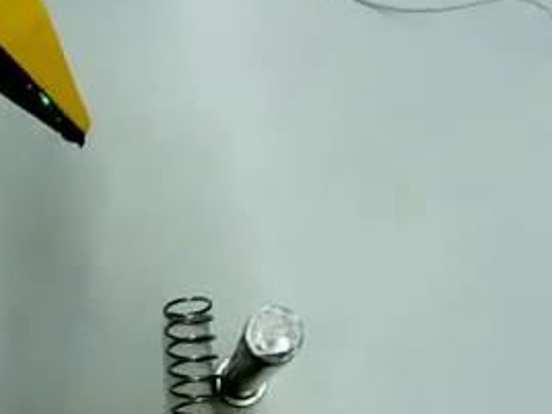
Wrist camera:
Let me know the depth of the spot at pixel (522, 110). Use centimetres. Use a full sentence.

The range from the camera to the spot at pixel (522, 110) is 23.5 cm.

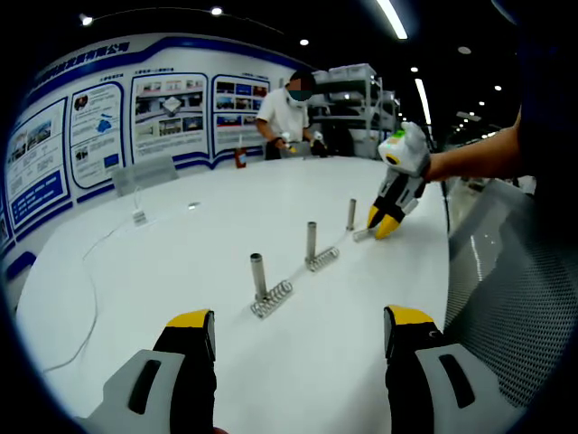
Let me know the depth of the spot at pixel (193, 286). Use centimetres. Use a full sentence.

The range from the camera to the spot at pixel (193, 286) is 21.1 cm.

